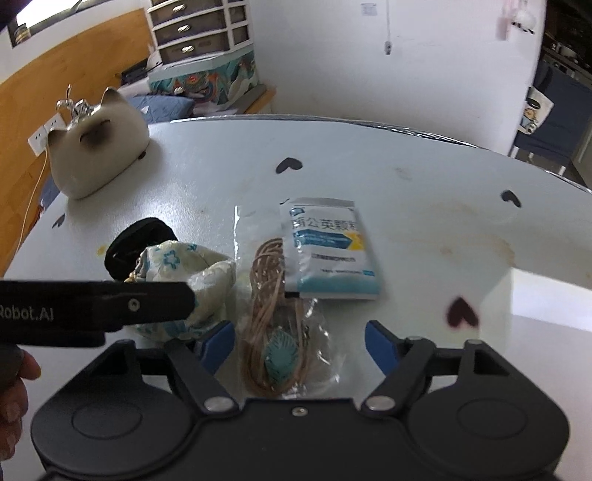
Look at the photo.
sensor-to-pouch at (x=178, y=267) distance: 0.163 m
depth to the spot at (x=365, y=83): 0.919 m
estimated depth of the spot at (x=252, y=343): 0.160 m
